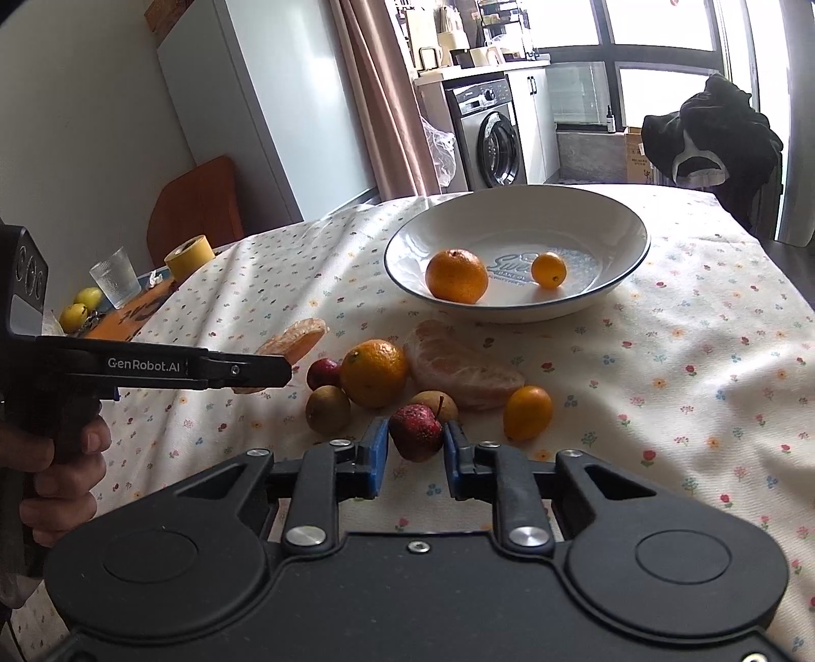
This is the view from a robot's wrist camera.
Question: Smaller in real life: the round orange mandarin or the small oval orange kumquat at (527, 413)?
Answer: The small oval orange kumquat.

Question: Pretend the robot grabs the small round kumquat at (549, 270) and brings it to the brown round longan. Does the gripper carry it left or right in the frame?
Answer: Left.

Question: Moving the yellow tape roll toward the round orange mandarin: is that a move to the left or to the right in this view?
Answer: Right.

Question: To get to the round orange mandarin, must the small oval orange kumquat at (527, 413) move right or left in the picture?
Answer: Left.

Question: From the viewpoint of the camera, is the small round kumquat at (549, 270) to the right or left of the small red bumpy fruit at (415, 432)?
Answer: Right.

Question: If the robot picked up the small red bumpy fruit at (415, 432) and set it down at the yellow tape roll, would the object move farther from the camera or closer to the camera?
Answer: Farther.

